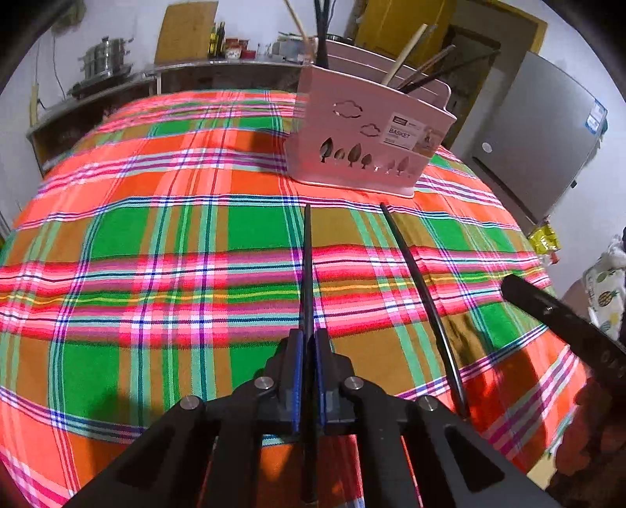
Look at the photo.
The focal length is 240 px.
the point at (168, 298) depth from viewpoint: 12.1 cm
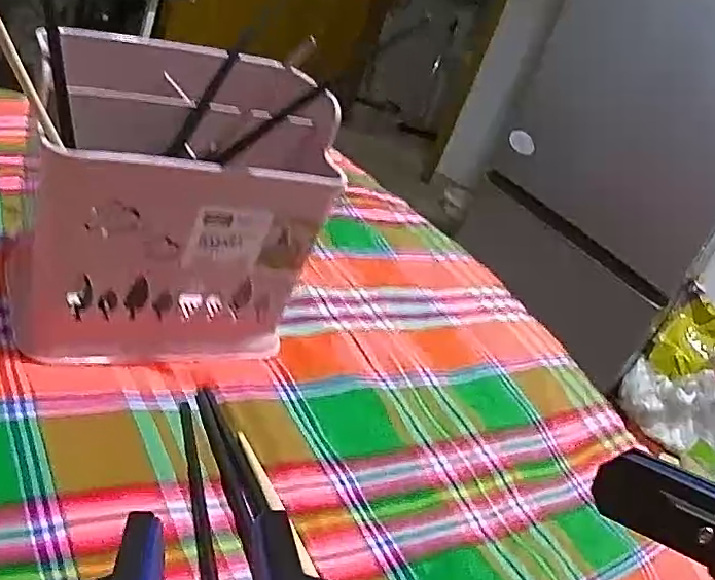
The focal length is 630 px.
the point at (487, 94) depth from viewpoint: 311.6 cm
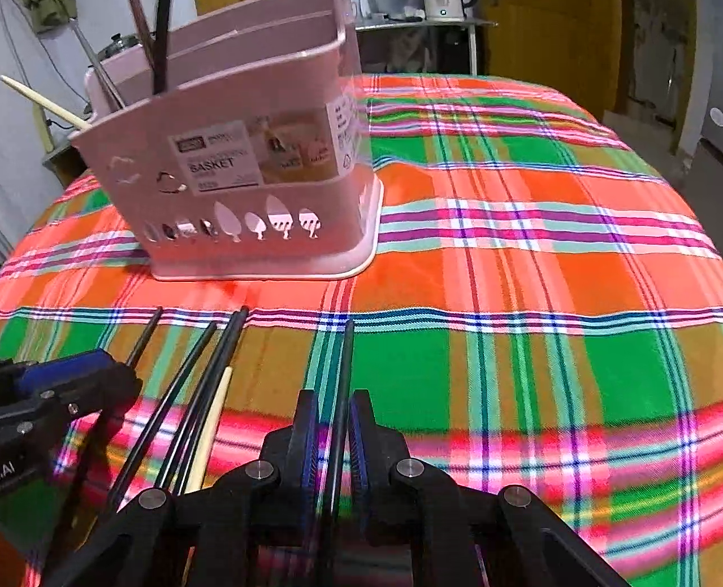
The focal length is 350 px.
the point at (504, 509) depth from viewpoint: 6.2 cm
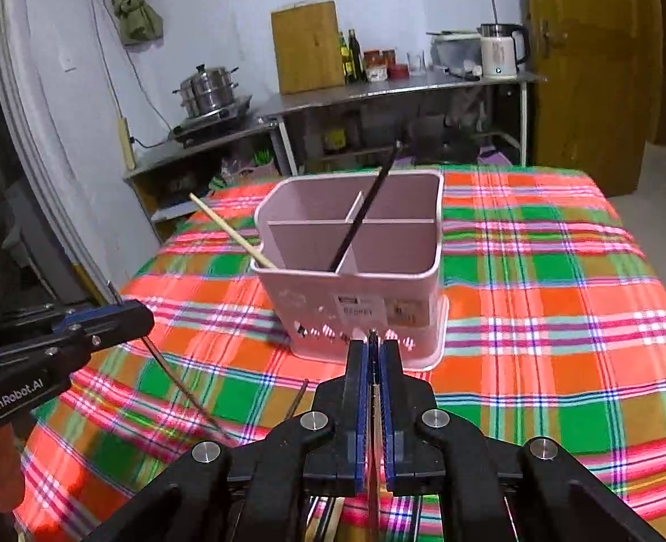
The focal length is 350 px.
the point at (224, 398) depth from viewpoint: 31.0 cm
